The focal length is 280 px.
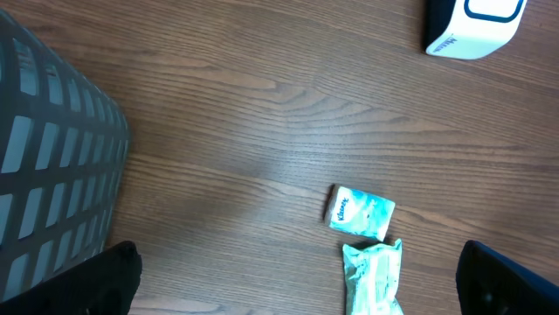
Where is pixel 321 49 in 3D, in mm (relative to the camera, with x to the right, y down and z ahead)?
(53, -141, 366)

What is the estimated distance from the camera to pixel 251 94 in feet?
1.159

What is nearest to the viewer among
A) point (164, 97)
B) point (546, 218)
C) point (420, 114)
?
point (164, 97)

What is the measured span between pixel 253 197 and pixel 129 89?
0.195 meters

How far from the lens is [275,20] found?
1.173ft

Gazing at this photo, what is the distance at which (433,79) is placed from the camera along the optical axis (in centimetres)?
38.9

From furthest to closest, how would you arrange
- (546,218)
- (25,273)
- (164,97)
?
(546,218) > (164,97) > (25,273)

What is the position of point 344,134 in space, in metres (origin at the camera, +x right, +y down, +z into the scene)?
(0.083, -0.031, 0.371)

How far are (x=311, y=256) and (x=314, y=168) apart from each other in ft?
0.373

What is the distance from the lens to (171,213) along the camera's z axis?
34.0cm

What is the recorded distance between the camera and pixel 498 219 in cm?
40.4

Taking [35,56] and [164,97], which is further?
[164,97]

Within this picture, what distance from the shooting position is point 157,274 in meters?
0.338

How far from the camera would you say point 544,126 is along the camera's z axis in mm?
415

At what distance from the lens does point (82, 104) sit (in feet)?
0.590

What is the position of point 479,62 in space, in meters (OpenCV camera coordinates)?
(0.282, -0.136, 0.400)

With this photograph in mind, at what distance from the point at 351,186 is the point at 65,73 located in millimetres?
314

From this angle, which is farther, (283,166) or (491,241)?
(491,241)

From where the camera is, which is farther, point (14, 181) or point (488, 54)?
point (488, 54)

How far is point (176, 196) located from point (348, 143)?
0.736ft

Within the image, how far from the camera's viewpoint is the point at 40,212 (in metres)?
0.156

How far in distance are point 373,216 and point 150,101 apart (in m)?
0.300

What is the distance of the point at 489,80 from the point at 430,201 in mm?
196
